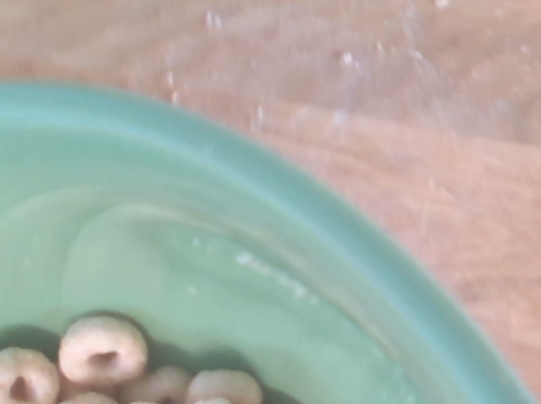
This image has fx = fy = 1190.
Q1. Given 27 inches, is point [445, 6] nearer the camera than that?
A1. Yes.

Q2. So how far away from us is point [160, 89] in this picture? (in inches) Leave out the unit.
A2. 12.3

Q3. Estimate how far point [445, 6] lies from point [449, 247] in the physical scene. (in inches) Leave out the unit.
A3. 2.8

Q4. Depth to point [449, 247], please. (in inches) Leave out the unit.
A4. 13.5

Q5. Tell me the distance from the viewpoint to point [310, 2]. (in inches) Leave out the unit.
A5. 13.1

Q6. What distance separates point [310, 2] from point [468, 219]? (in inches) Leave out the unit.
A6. 3.1

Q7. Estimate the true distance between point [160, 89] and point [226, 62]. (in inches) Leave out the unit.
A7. 0.8

